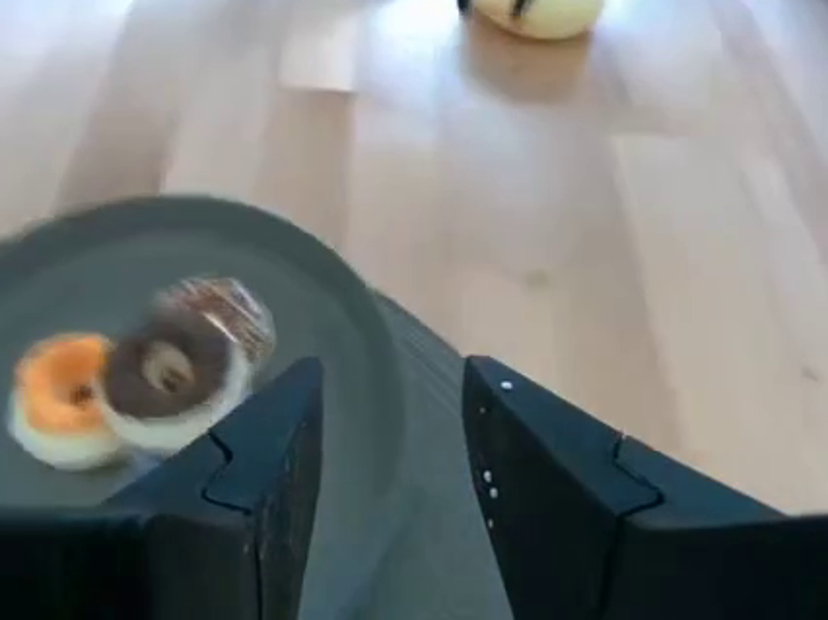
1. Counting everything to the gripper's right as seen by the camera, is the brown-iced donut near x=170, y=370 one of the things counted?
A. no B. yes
A
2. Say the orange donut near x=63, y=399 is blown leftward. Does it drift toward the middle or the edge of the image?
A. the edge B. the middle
A
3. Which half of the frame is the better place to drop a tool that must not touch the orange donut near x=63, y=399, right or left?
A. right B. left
A
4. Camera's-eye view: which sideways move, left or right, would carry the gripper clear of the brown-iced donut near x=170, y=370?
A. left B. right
B
